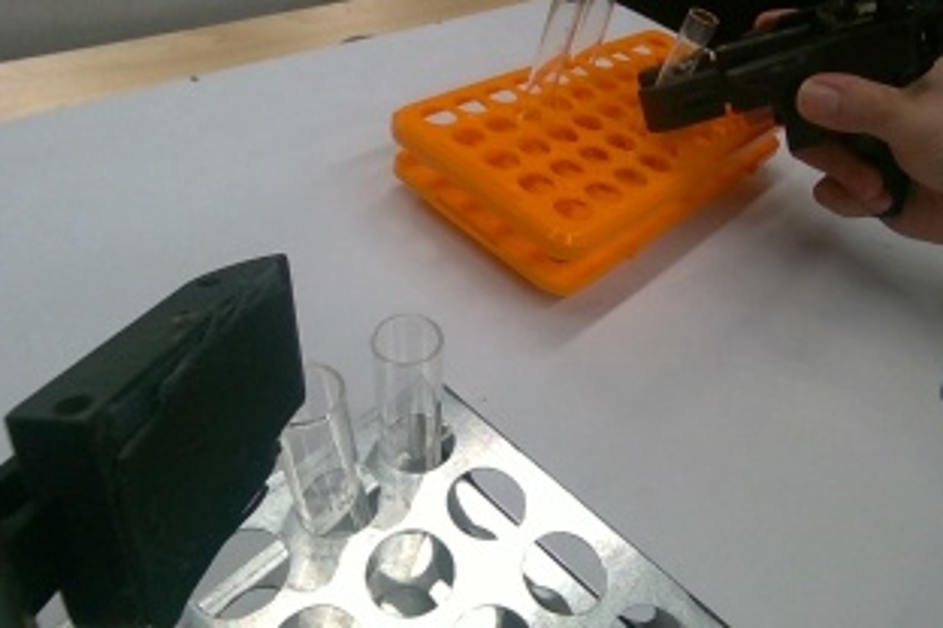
- Which object has the greater depth, the orange rack or the test tube at pixel (409,333)?
- The orange rack lies farther out.
- Planning a pinch grasp on the test tube at pixel (409,333): how wide is it in centimeters?
- About 1.3 centimetres across.
